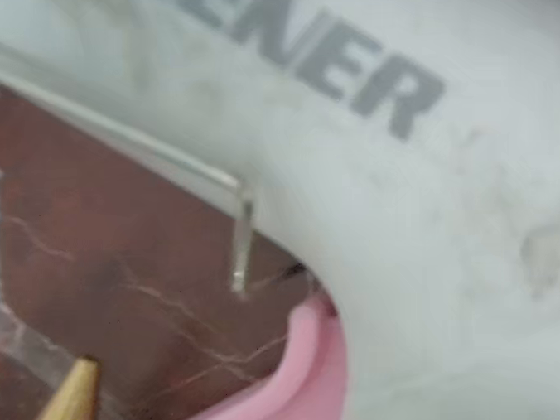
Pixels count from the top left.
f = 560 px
Compute the depth of the spot at (411, 131) in camera coordinates. (in millimetres) Tell me briefly.
53 mm or so.

From the camera's point of view, is the spot at (500, 229) more than 20 mm away? (Y/N)
Y

Determine whether the spot at (478, 38) is positioned at a distance of less than 20 mm from the camera. (Y/N)
N

Determine whether the spot at (284, 285) is positioned at a distance of less than 50 mm from the camera. (Y/N)
N

For this image, is the spot at (340, 2) less than 130 mm away from the camera? (Y/N)
Y

i need the depth for the spot at (557, 127)
(in millimetres) Tell me briefly.
It's 49 mm away.

How distant is the spot at (340, 2) from the spot at (500, 229) in millimetres? Tell me briefly.
Just about 25 mm.

What is the depth value of the spot at (90, 309) in millimetres? Tell me briefly.
Approximately 113 mm.

